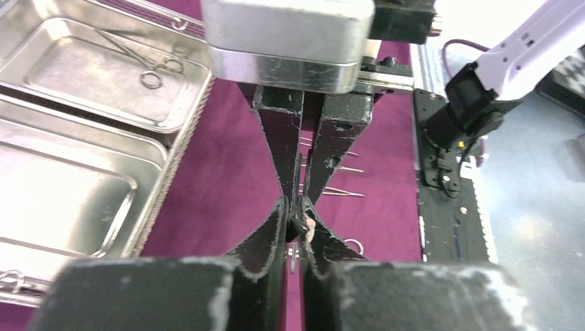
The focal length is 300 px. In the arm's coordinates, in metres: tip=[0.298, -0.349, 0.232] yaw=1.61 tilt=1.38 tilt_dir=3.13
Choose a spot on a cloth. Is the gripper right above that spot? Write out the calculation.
Cloth: pixel (224, 191)
Spot straight below the gripper: (249, 271)
Error right in the picture ≈ -0.036 m
Error up in the picture ≈ 0.093 m
Picture right, in the arm's axes = (cos(yaw), sin(yaw)) = (cos(1.61), sin(1.61)) = (-0.039, 0.999)
Picture up, in the arm's axes = (-sin(yaw), cos(yaw)) = (-0.999, -0.039)
Move = error right * picture right + error up * picture up = -0.036 * (-0.039, 0.999) + 0.093 * (-0.999, -0.039) = (-0.092, -0.040) m
Target = tip + move = (0.298, -0.349) + (-0.092, -0.040) = (0.206, -0.389) m
Length of the move = sqrt((-0.092)^2 + (-0.040)^2) = 0.100 m
Lined up (within 0.02 m)? 0.100 >= 0.02, so no
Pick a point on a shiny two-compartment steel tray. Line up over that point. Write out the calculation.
Shiny two-compartment steel tray: pixel (88, 172)
Spot straight below the gripper: (249, 271)
Error right in the picture ≈ -0.183 m
Error up in the picture ≈ 0.096 m
Picture right, in the arm's axes = (cos(yaw), sin(yaw)) = (cos(1.61), sin(1.61)) = (-0.039, 0.999)
Picture up, in the arm's axes = (-sin(yaw), cos(yaw)) = (-0.999, -0.039)
Move = error right * picture right + error up * picture up = -0.183 * (-0.039, 0.999) + 0.096 * (-0.999, -0.039) = (-0.089, -0.187) m
Target = tip + move = (0.298, -0.349) + (-0.089, -0.187) = (0.209, -0.536) m
Length of the move = sqrt((-0.089)^2 + (-0.187)^2) = 0.207 m
Lined up already (within 0.02 m)? 0.207 >= 0.02, so no
